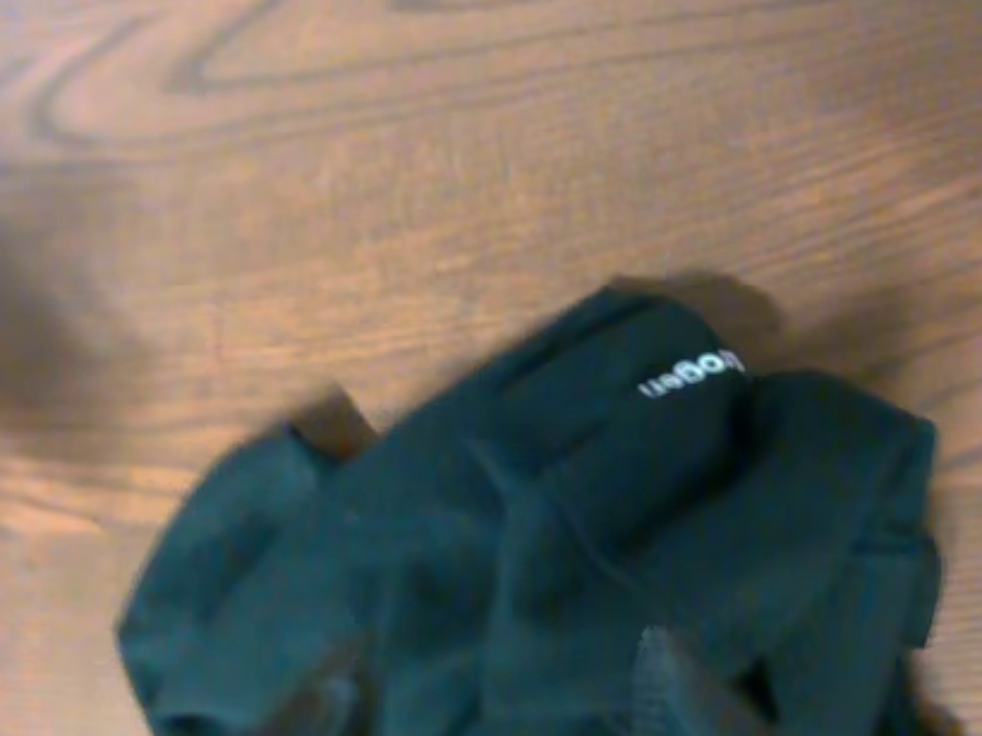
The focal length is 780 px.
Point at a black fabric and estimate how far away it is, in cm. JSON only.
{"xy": [626, 490], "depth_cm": 27.7}
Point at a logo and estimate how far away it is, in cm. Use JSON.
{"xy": [690, 372], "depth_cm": 28.4}
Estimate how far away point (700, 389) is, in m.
0.279
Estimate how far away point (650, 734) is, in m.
0.081
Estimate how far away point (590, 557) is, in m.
0.275
